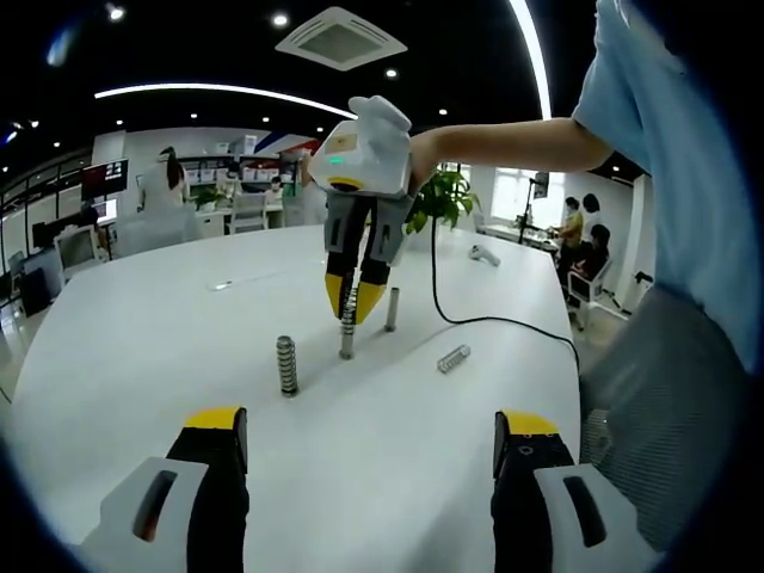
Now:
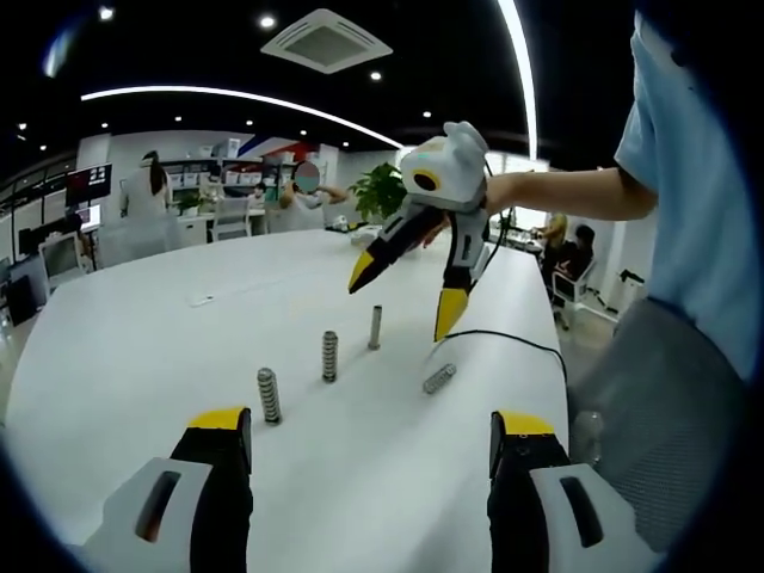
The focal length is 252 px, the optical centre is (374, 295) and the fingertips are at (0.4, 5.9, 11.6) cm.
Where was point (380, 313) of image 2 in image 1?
[397, 295]
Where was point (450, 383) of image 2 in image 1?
[464, 364]
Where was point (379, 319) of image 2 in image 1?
[396, 301]
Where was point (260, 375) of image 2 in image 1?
[280, 343]
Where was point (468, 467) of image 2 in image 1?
[477, 453]
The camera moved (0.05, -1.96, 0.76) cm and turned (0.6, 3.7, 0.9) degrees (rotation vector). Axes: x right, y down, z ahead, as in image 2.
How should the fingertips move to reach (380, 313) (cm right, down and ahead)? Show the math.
Same point in image 1: (397, 295)
Lens distortion: small
With the camera's turn undone = (397, 295) rotated by (-0.6, -3.7, -0.9) degrees = (381, 297)
Disparity in y = 297 - 313 = -16 px
Pixels from centre = 297 - 295 = 2 px
Depth = (focal length × move down - pixels from centre × move ahead) / disparity = (252 × (-1.96) - 2 × 0.76) / (-16) = (-493.92 - 1.52) / (-16) = -495.44 / (-16) = 31.0 cm
Right of the camera = (x - centre x) × depth / focal length = (380 - 374) × 31.0 / 252 = 0.7 cm
Down from the camera = (y - centre y) × depth / focal length = (313 - 295) × 31.0 / 252 = 2.2 cm
From the fingertips = (right, down, depth) - fingertips = (0.7, 2.2, 31.0) - (0.4, 5.9, 11.6) = (0.3, -3.7, 19.4) cm
Is that point where the fingertips would close? no
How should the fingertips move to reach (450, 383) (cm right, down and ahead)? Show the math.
Same point in image 1: (464, 364)
Lens distortion: too large to triangulate
Depth ≈ 26.9 cm
Right of the camera ≈ 8.8 cm
Down from the camera ≈ 10.2 cm
From the fingertips = (right, down, depth) - fingertips = (8.8, 10.2, 26.9) - (0.4, 5.9, 11.6) = (8.4, 4.3, 15.3) cm
Is that point where the fingertips would close? no
